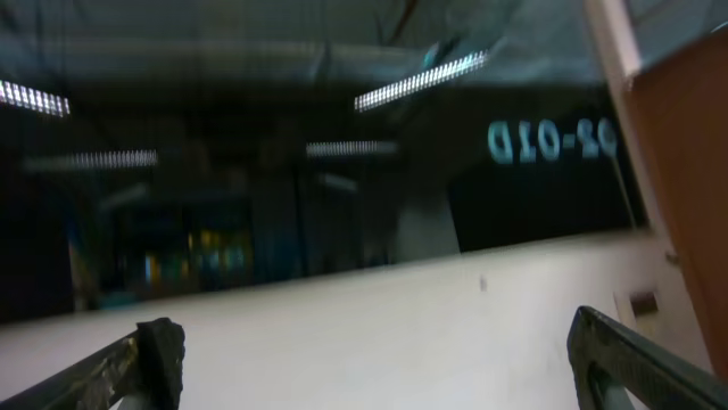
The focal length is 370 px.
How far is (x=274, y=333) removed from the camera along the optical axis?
0.647 metres

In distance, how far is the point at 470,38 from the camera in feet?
6.560

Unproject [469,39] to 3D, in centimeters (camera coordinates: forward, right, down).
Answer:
(199.6, 56.6, -90.3)

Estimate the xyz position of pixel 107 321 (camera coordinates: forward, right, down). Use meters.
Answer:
(0.601, -0.424, 0.190)

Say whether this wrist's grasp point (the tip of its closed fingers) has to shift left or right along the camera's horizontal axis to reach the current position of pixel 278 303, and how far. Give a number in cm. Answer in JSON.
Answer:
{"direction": "left", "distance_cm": 15.6}

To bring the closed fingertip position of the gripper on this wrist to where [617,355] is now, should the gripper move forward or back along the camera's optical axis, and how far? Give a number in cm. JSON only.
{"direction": "back", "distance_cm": 2.1}

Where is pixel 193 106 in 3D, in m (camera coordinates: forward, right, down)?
(1.612, -0.750, -0.435)

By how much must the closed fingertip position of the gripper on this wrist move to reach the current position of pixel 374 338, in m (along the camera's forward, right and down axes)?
(0.593, 0.019, 0.214)

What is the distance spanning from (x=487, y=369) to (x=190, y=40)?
1765 millimetres

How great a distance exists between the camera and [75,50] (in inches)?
60.97

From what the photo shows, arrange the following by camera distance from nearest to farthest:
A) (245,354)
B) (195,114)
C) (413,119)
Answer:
(245,354), (195,114), (413,119)

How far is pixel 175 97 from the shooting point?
1.606 m

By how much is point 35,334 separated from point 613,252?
115.8 cm

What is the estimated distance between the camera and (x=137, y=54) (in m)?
1.606

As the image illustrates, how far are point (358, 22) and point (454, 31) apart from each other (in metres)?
0.524

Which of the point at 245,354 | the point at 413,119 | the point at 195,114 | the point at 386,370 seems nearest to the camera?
the point at 245,354

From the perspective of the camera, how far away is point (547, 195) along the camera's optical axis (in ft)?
5.029

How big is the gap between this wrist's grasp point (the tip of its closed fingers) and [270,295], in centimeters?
61.5

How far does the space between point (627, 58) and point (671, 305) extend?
0.596 m

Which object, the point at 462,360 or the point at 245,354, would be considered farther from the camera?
the point at 462,360

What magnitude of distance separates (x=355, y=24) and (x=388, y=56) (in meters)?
0.237

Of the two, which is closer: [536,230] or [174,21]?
[536,230]

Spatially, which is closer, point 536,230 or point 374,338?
point 374,338

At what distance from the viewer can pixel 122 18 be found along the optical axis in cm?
160.4

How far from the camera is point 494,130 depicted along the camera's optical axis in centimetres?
174.5

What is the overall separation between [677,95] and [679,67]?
0.055 m

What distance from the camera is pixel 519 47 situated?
194.8 centimetres
